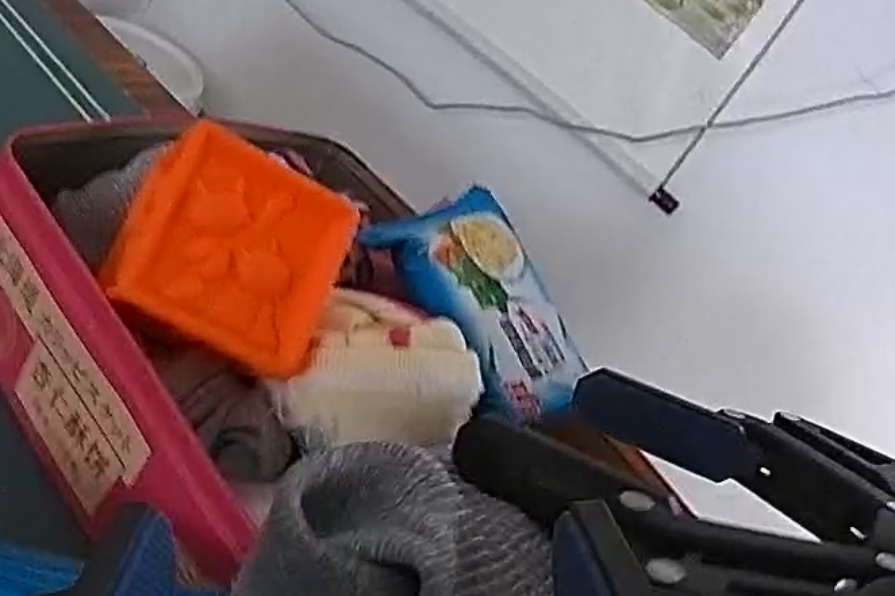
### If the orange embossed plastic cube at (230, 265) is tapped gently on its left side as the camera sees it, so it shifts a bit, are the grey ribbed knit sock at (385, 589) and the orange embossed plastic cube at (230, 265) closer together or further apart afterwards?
closer together

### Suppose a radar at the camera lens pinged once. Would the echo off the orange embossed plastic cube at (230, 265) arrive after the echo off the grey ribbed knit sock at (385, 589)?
yes

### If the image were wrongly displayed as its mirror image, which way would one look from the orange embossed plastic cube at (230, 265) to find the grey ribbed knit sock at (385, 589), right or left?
left

